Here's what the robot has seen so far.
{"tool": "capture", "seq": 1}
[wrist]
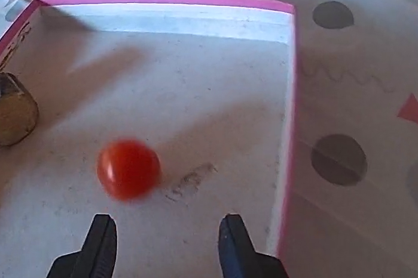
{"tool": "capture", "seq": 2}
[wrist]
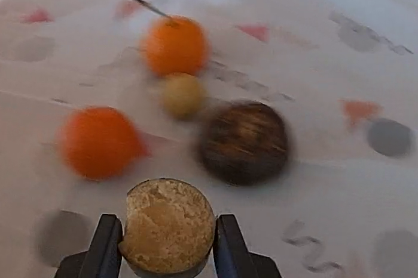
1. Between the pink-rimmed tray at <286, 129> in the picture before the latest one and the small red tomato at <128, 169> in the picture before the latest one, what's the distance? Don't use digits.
seven centimetres
